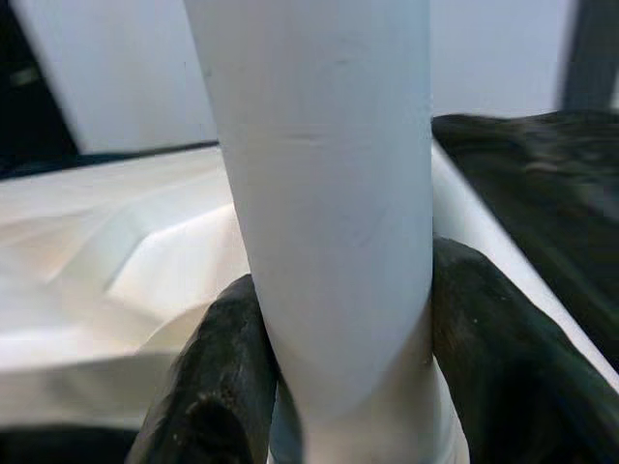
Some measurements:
From this vantage point, how far off is the spot at x=226, y=139? (Unit: cm) Just the number.
Answer:
6.3
what depth is the spot at x=415, y=72 at
(Unit: cm) Just the number.
Answer:
5.8
Determine the distance from the spot at x=479, y=362 to the spot at x=397, y=299. (Unit: cm) Just the number.
Answer:
1.6
What is the distance between the camera and the spot at x=479, y=362? (Unit: cm) Just the number.
Answer:
6.1
